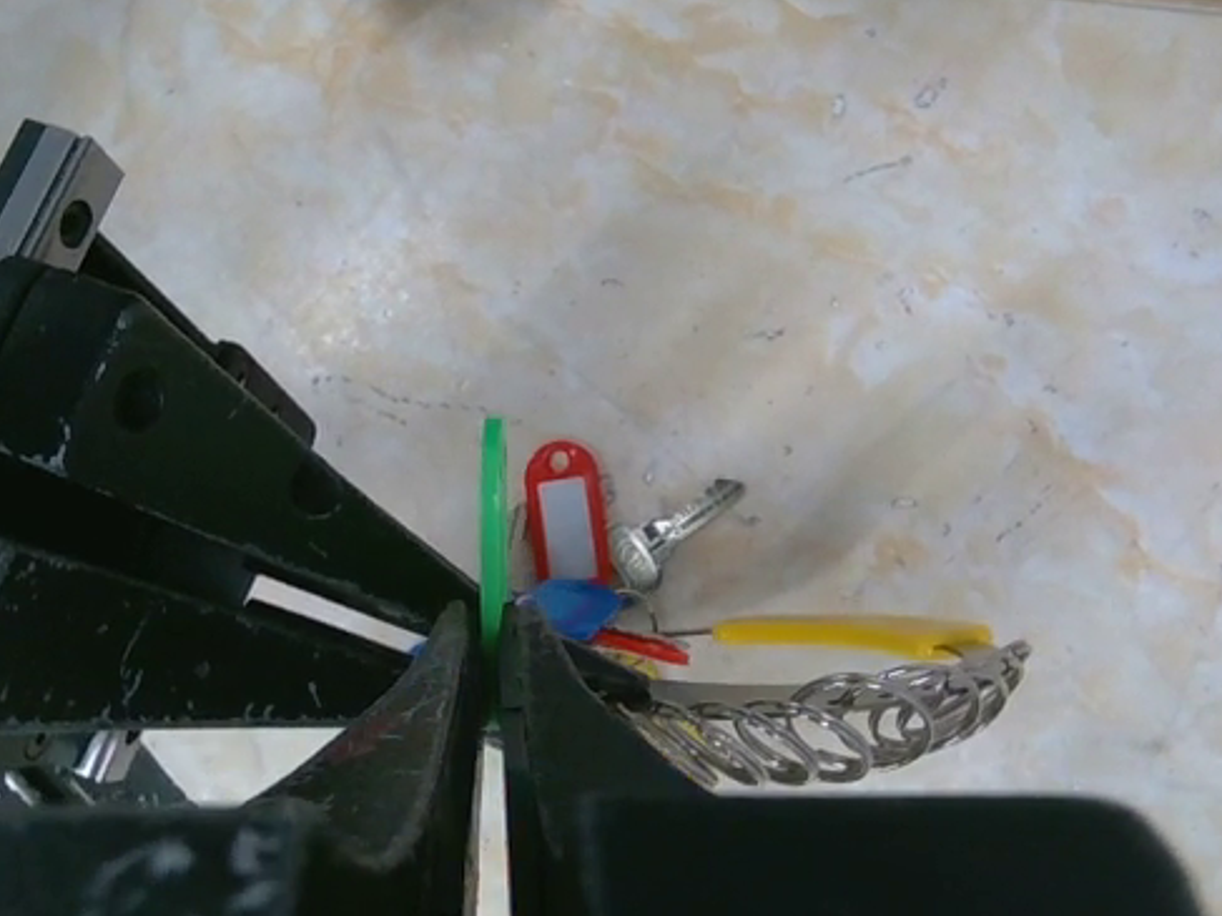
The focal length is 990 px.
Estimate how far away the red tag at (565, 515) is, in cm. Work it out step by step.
Physical span ≈ 4.0 cm
Opposite edges: (558, 443), (572, 578)
Apparent span = √((572 − 558)² + (578 − 443)²) = 136 px
Distance = focal length × physical span / apparent span = 990 × 4.0 / 136 = 29.1 cm
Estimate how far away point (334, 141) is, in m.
0.314
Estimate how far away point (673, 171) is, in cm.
29.0
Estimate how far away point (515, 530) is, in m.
0.293
